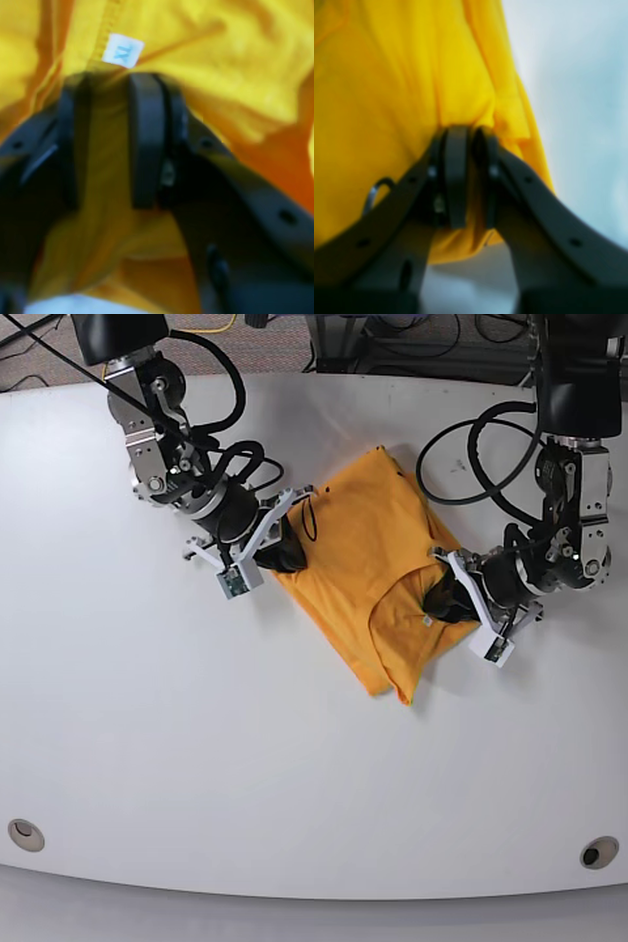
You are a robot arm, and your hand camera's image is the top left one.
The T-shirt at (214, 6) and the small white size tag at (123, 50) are 4.0 centimeters apart.
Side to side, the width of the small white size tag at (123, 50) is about 1.2 centimeters.
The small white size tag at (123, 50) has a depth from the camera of 11.0 centimeters.
